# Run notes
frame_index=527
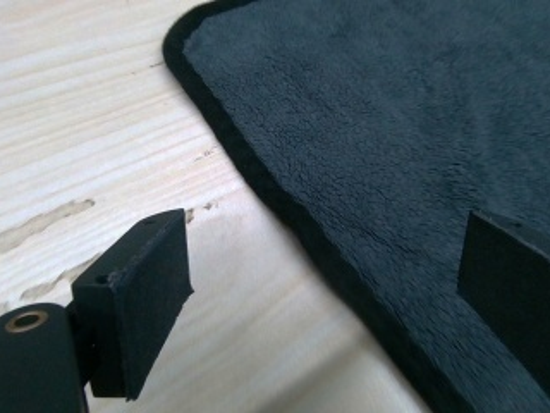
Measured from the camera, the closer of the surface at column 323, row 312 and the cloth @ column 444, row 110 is the surface at column 323, row 312.
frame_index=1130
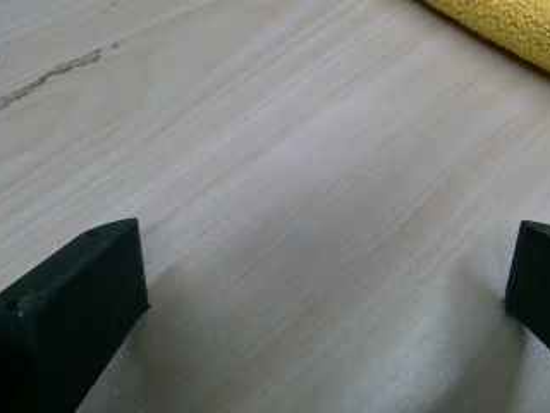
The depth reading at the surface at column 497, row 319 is 9.3cm.
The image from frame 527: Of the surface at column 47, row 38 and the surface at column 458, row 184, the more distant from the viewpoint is the surface at column 47, row 38.
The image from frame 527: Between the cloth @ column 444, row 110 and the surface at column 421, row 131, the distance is 1.9cm.
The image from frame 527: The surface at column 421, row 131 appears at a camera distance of 16.9cm.
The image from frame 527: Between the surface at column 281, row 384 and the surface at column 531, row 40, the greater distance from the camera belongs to the surface at column 531, row 40.
